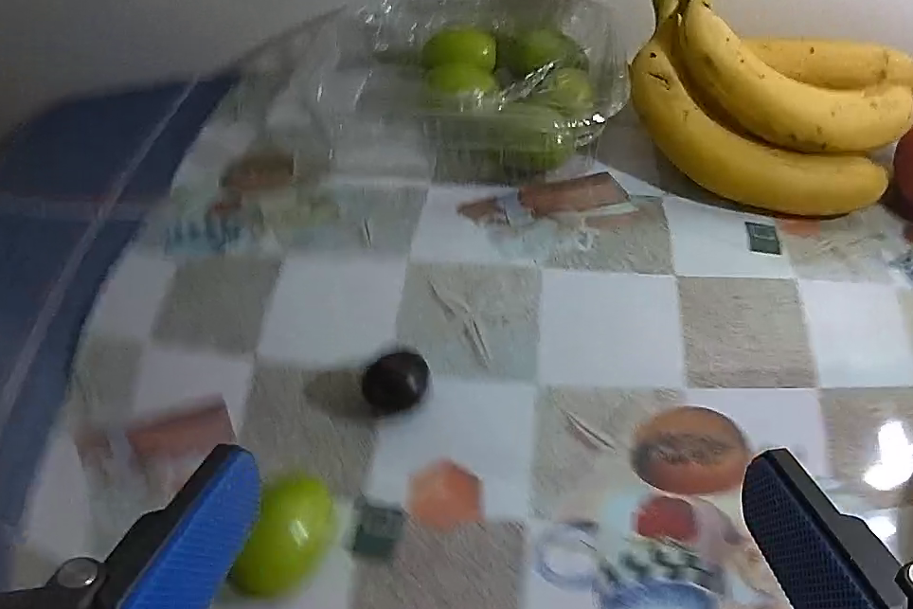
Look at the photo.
Prompt: To get the green apple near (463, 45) over to the green fruit near (289, 541), would it have to go right or left in the image? Return JSON.
Response: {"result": "left"}

Prompt: i want the small dark plum near (394, 383) where the green apple near (463, 45) is. how far left/right, up/down and forward/back in camera terms? [inches] Positive means left and down and forward. Return JSON.
Response: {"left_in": -0.8, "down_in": -7.8, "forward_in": 5.2}

Prompt: Is the small dark plum too wide for a parallel gripper with a 2 in stroke? Return JSON.
Response: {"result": false}

Prompt: To bring the green apple over to the green fruit near (289, 541), does the robot need to move it down or up in the image? Return JSON.
Response: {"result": "down"}

Prompt: Does the green fruit near (289, 541) have to move farther from or closer to the camera to get to the green apple? Return JSON.
Response: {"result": "farther"}

